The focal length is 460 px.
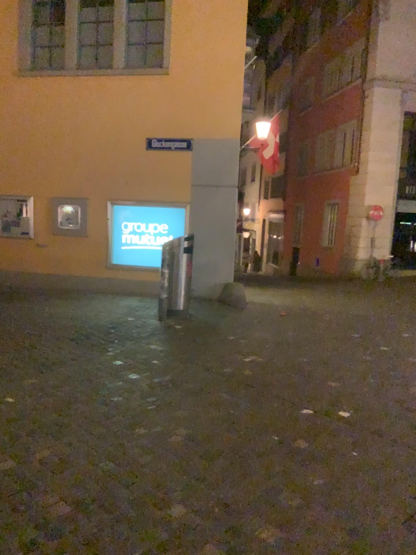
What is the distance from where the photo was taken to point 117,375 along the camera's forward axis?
4355 mm

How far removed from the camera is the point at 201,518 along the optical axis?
91.7 inches

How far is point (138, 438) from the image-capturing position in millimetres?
3133

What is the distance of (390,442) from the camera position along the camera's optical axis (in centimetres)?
324

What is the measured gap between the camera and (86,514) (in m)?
2.33

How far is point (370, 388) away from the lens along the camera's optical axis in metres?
4.29

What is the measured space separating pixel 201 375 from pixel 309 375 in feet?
3.51

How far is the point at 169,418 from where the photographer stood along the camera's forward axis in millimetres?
3465

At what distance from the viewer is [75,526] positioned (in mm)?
2236

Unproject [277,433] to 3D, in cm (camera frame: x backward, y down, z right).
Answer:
(-328, 115, 50)

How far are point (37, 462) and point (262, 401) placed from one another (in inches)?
72.4

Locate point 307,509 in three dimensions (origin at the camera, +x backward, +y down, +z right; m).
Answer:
(-2.42, 1.24, 0.53)

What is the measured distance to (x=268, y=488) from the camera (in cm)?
261

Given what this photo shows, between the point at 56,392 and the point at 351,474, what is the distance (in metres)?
2.39

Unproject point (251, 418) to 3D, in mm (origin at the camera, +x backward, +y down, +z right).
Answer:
(-3525, 1118, 336)
